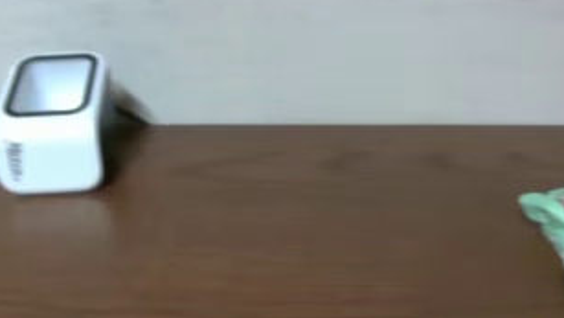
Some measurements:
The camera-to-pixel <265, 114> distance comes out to 24 inches.
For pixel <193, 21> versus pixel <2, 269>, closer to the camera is pixel <2, 269>.
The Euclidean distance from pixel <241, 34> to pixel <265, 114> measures 3 inches.
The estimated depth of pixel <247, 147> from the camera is 23 inches.
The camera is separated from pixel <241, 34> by 23 inches.
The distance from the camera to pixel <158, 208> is 19 inches.
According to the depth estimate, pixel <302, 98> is 24 inches from the camera.
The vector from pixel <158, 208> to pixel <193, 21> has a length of 8 inches.
